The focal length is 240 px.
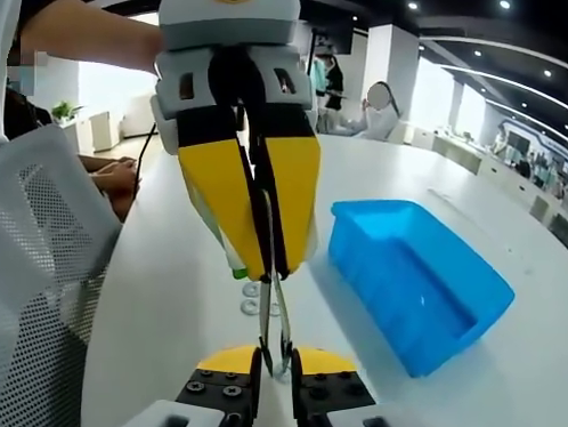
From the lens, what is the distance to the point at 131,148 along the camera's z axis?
3.11 m

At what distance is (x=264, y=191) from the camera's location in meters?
0.08

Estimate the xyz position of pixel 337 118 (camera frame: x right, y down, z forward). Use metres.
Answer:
(0.618, -1.123, 2.630)

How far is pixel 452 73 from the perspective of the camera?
149.98 inches

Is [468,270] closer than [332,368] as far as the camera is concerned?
No

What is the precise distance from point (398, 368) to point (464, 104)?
247.97 inches

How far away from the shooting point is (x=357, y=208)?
0.756 feet

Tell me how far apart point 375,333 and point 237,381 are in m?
0.13

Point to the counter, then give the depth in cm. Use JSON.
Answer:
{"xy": [161, 300], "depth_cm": 16.4}

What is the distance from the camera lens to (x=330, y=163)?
51.8 centimetres

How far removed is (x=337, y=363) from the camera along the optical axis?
81mm

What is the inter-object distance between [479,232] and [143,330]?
1.650ft

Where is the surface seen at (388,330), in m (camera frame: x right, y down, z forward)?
(0.079, 0.085, 0.152)

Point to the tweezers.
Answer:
(284, 312)

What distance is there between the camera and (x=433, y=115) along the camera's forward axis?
415.4cm

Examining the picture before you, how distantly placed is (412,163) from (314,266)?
61.2 centimetres

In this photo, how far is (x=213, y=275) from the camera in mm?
197

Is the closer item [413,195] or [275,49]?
[275,49]
